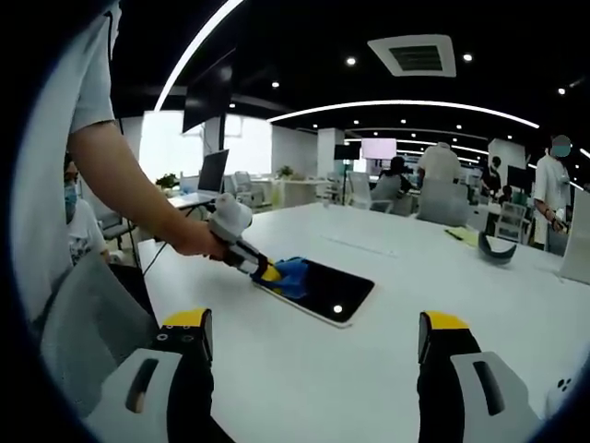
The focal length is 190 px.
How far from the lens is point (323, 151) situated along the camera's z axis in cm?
613.0

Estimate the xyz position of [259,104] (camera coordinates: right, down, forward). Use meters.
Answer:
(-1.168, -3.015, 4.038)

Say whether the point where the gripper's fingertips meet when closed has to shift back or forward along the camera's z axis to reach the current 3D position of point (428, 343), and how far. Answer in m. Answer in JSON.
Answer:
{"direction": "back", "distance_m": 0.062}

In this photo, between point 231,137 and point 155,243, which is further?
point 231,137

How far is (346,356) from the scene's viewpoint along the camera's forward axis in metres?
0.217

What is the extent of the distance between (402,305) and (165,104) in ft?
15.792

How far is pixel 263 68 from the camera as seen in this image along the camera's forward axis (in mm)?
2540

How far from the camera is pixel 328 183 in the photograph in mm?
4342

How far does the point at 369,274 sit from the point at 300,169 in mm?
6201

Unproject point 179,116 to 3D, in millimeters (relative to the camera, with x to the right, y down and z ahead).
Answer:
(-2801, -2415, 3088)

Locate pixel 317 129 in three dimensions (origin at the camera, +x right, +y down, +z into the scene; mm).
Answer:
(379, -3369, 6178)

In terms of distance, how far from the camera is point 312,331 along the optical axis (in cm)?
26.7

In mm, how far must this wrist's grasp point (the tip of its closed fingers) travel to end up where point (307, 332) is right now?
174

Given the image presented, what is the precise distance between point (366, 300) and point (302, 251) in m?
0.265

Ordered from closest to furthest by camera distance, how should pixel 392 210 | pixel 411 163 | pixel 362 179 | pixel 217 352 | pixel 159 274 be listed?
pixel 217 352
pixel 159 274
pixel 362 179
pixel 392 210
pixel 411 163

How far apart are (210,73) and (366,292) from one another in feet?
4.168

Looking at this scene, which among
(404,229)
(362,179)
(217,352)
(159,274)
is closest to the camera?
(217,352)

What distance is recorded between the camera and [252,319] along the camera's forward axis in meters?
0.285

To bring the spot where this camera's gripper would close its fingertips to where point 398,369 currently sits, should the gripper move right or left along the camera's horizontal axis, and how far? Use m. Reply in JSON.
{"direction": "right", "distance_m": 0.109}

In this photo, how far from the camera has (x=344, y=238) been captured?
0.682 meters

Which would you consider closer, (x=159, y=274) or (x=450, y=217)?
(x=159, y=274)

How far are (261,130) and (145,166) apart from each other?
3308mm

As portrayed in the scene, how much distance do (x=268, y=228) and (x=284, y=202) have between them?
3259mm

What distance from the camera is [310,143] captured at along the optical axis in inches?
255.27

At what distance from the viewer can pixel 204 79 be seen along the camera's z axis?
0.790 m

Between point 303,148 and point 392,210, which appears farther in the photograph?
point 303,148

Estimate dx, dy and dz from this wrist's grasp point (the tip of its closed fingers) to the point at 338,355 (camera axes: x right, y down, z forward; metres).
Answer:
(0.032, 0.120, 0.092)
